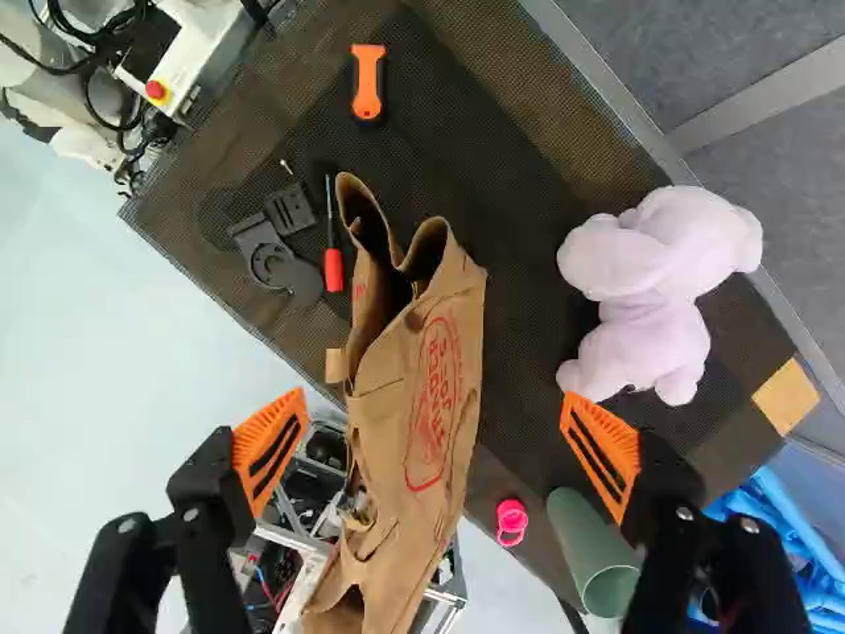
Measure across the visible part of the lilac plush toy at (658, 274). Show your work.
True size ≈ 24.7 cm
Endpoints: (653, 386), (663, 187)
Size in pixels = √((663 - 653)² + (386 - 187)²) = 199 px
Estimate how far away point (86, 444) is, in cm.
119.8
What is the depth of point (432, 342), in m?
0.34
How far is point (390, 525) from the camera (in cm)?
23.9
